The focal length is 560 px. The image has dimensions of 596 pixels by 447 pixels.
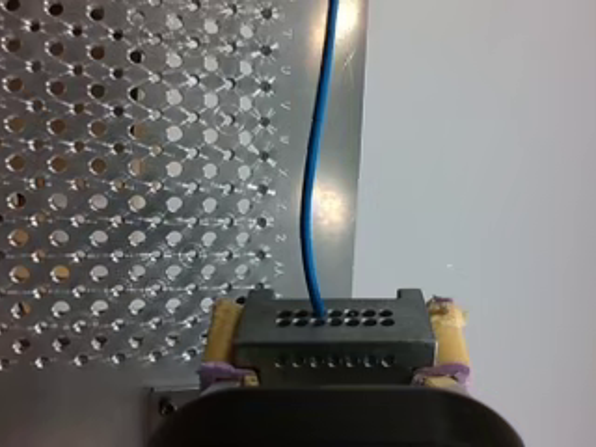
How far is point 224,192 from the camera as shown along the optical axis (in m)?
0.33

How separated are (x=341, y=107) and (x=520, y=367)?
579mm

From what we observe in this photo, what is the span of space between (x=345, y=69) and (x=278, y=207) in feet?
0.30

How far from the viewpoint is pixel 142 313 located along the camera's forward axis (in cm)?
33.0

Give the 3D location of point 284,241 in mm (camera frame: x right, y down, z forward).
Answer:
(-9, 11, 345)

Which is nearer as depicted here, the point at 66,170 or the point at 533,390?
the point at 66,170

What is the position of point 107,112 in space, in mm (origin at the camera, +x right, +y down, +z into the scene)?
(-103, -60, 312)

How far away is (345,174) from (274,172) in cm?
4.5

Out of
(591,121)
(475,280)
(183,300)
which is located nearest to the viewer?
(183,300)

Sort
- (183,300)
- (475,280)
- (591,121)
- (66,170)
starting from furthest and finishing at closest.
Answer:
(591,121) → (475,280) → (183,300) → (66,170)

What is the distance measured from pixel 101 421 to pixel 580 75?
983 mm

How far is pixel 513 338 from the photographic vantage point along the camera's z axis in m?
0.75

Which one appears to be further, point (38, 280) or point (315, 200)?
point (315, 200)

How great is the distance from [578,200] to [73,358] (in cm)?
87.8

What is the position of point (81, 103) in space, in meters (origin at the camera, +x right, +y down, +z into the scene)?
(-0.115, -0.064, 0.309)

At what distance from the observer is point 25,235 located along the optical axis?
12.23 inches

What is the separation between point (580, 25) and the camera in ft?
3.22

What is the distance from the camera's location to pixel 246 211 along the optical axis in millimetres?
336

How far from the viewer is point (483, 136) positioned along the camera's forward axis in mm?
751

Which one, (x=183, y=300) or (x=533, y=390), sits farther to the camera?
(x=533, y=390)

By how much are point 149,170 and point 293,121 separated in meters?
0.09

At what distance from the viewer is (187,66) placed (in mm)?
319

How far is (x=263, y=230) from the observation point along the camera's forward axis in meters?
0.34
